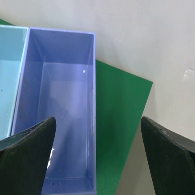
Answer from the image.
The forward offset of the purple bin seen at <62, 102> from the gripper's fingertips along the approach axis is six centimetres.
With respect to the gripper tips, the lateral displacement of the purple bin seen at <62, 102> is five centimetres to the left.
